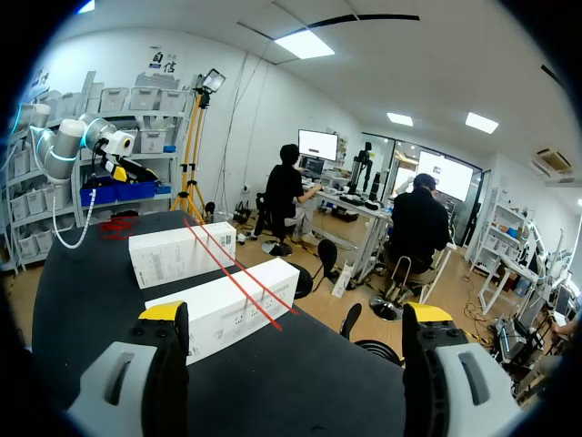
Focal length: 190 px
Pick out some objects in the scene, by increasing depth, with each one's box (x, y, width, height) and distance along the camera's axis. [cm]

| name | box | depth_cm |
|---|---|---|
| white cardboard box | [146, 258, 153, 107] | 24.0 |
| white cardboard box | [128, 222, 108, 67] | 35.7 |
| black chair | [339, 303, 64, 64] | 69.2 |
| white storage bin | [159, 89, 29, 23] | 127.7 |
| white storage bin | [140, 129, 26, 25] | 129.4 |
| computer monitor | [298, 129, 40, 32] | 235.0 |

